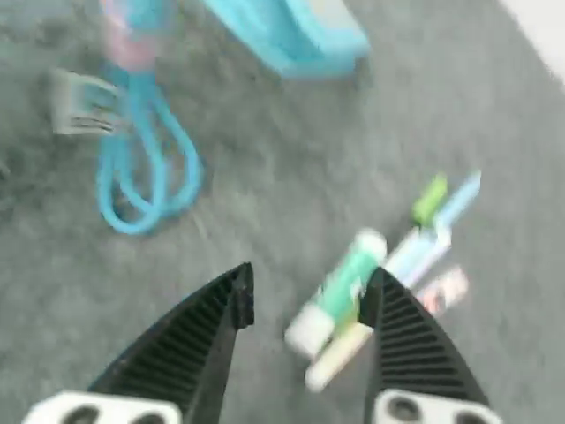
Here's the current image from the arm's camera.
Q: Give me the range from the camera to the glue stick at (341, 281). Use cm. Digits only.
A: 22.8
Q: Which is at a greater distance from the camera, the surface at (6, 100) or the surface at (385, 74)?
A: surface at (385, 74)
Q: What's the distance from my viewpoint to the surface at (365, 206)? Use cm. Digits only.
A: 26.5
Q: Please report the distance between the lens and the surface at (166, 113). Use cm. Digits only.
A: 22.7
Q: How far off is the surface at (244, 361) from whoever took this picture? Use cm. Digits only.
A: 21.0
Q: camera to the surface at (256, 351) distance pls
Use cm. Digits only.
A: 21.3
Q: How far back from the lens is the surface at (130, 175)? Use cm. Digits only.
A: 21.0
